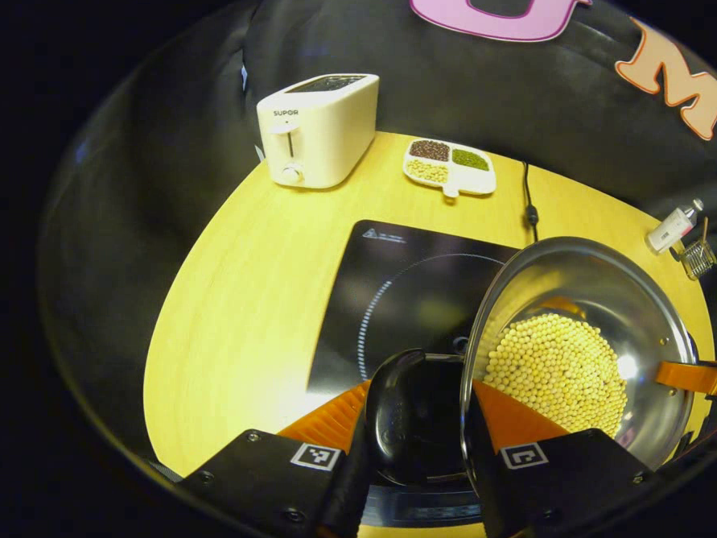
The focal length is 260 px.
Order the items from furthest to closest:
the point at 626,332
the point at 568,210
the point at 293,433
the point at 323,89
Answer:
the point at 568,210 → the point at 323,89 → the point at 626,332 → the point at 293,433

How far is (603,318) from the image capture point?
15.3cm

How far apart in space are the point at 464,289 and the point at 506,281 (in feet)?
0.372

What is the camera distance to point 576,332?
0.523ft

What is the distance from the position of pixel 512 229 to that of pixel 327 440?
354 millimetres

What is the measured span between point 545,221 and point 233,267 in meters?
0.451

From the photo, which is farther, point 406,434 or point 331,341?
point 331,341

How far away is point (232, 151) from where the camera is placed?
495mm

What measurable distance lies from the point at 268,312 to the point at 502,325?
225 millimetres

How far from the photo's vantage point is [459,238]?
275 mm

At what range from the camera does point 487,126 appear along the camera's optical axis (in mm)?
370

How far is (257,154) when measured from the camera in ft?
1.834

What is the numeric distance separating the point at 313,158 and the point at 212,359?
0.292 m

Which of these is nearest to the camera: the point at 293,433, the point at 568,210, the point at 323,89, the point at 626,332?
the point at 293,433

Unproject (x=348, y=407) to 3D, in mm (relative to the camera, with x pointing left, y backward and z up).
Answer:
(9, -106, -74)

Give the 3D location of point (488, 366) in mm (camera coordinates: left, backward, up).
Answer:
(-90, -155, -82)

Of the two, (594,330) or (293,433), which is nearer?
(293,433)

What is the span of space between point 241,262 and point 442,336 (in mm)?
248

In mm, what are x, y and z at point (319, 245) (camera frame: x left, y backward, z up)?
(47, -303, 32)

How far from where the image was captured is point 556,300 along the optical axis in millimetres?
168

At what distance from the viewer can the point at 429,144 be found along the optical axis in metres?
0.401

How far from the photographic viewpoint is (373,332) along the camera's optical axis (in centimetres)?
22.6

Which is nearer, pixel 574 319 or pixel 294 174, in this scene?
pixel 574 319
